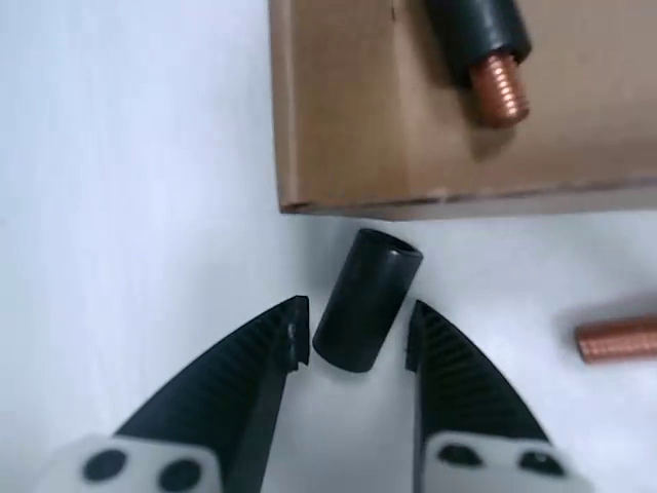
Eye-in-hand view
<question>The black sleeve located at [365, 298] or the cardboard box located at [339, 113]: which one is nearer the camera?</question>
<answer>the cardboard box</answer>
<question>Say the depth of the surface at [398, 93].</question>
<answer>about 0.119 metres</answer>
<question>Quick one: depth of the loose copper bolt located at [616, 339]?</question>
<answer>about 0.095 metres</answer>
<question>Which one is deeper in the image, the surface at [231, 55] or the surface at [285, 129]?</question>
<answer>the surface at [231, 55]</answer>
<question>Of the surface at [196, 45] and the surface at [624, 171], is the latter farther from the camera? True or false?</question>
<answer>false</answer>
